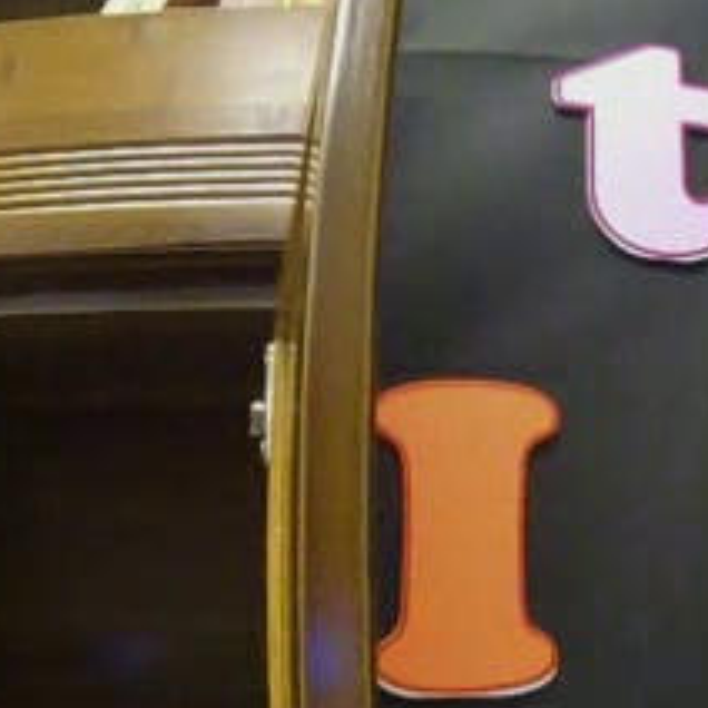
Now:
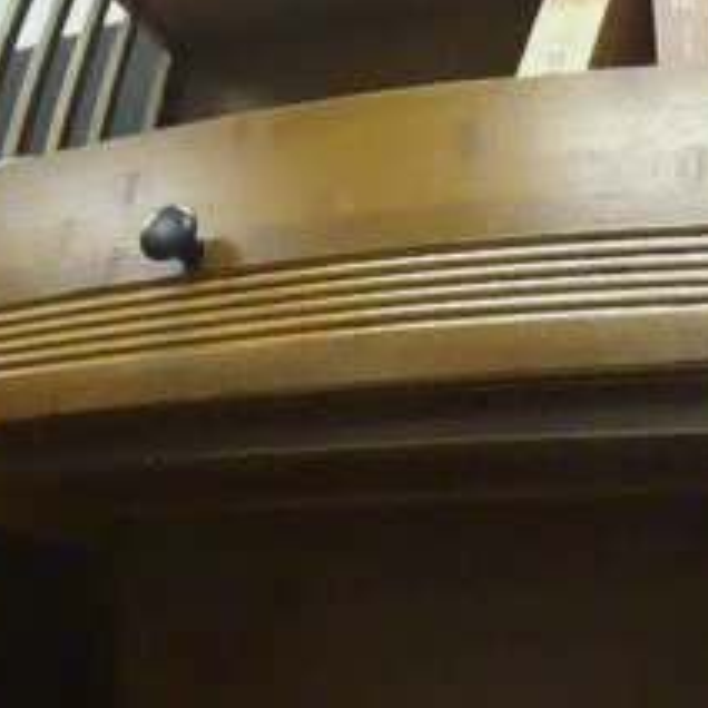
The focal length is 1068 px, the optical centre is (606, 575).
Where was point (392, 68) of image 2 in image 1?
[2, 8]
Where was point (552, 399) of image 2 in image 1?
[33, 282]
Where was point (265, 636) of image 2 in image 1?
out of view
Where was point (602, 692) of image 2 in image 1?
[141, 593]
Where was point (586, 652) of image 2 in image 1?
[127, 555]
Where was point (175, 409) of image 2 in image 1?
out of view
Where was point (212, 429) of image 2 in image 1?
out of view
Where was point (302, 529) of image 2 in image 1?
out of view
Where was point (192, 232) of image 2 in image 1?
out of view
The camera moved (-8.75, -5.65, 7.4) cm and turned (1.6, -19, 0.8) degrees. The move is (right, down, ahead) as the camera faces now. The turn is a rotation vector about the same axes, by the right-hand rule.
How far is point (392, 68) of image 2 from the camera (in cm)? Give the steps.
In image 1: (2, 8)
Lens distortion: too large to triangulate
Depth ≈ 85.5 cm
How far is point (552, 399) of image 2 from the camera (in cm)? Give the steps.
In image 1: (33, 282)
Lens distortion: too large to triangulate
Depth ≈ 39.8 cm
